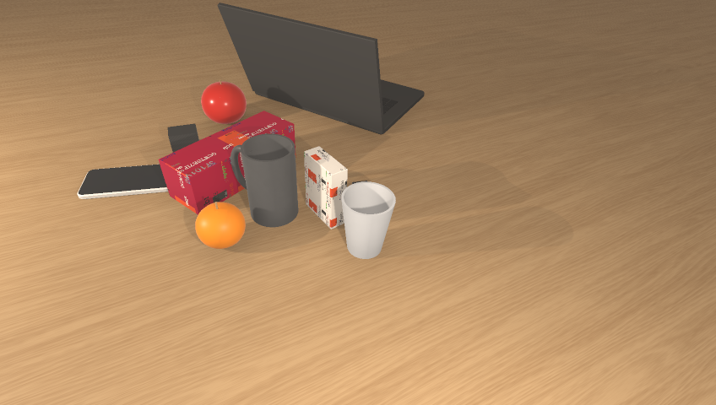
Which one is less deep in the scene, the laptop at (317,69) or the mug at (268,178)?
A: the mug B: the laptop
A
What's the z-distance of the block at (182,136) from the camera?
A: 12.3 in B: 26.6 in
B
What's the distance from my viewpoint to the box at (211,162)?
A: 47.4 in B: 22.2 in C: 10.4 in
B
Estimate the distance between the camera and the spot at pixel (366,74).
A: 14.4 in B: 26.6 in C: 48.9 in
B
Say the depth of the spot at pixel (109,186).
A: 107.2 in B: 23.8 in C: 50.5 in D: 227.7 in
B
